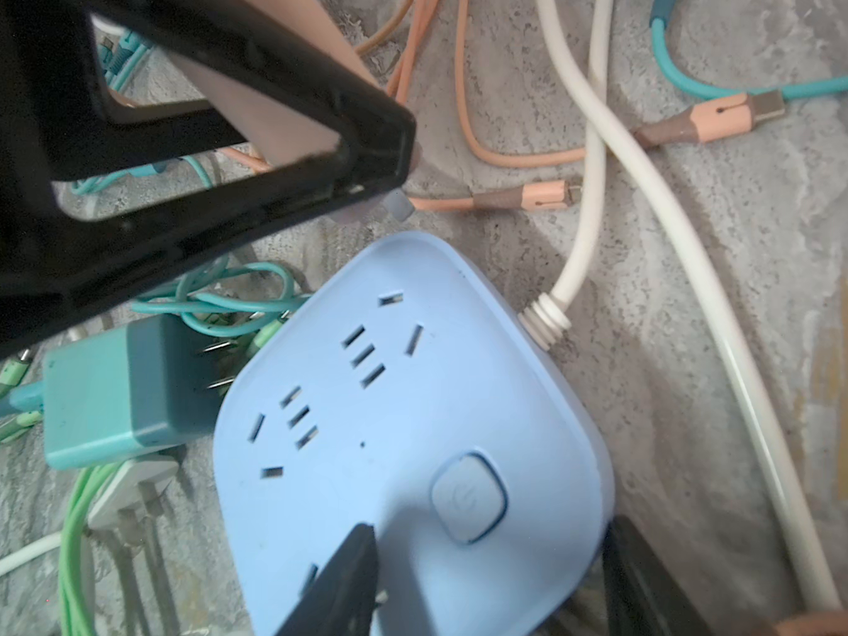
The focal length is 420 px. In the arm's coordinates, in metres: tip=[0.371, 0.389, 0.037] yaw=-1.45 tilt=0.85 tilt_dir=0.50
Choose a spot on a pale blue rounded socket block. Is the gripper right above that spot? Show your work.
Pale blue rounded socket block: pixel (416, 433)
Where the gripper would land: (475, 545)
Gap right in the image ~ -0.013 m
Gap up in the image ~ 0.023 m
Image right, in the arm's axes = (cos(yaw), sin(yaw)) = (cos(-1.45), sin(-1.45)) = (0.121, -0.993)
Image up, in the arm's axes = (-sin(yaw), cos(yaw)) = (0.993, 0.121)
Move = gap right * image right + gap up * image up = -0.013 * (0.121, -0.993) + 0.023 * (0.993, 0.121) = (0.021, 0.016) m
Target = tip + move = (0.371, 0.389) + (0.021, 0.016) = (0.392, 0.405) m
Distance to move = sqrt(0.021**2 + 0.016**2) = 0.026 m
Lined up (within 0.02 m)? 0.026 >= 0.02, so no
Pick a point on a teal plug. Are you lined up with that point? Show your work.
Teal plug: pixel (115, 394)
Where the gripper would land: (475, 545)
Gap right in the image ~ -0.125 m
Gap up in the image ~ 0.035 m
Image right, in the arm's axes = (cos(yaw), sin(yaw)) = (cos(-1.45), sin(-1.45)) = (0.121, -0.993)
Image up, in the arm's axes = (-sin(yaw), cos(yaw)) = (0.993, 0.121)
Move = gap right * image right + gap up * image up = -0.125 * (0.121, -0.993) + 0.035 * (0.993, 0.121) = (0.020, 0.128) m
Target = tip + move = (0.371, 0.389) + (0.020, 0.128) = (0.391, 0.517) m
Distance to move = sqrt(0.020**2 + 0.128**2) = 0.130 m
Lined up (within 0.02 m)? 0.130 >= 0.02, so no
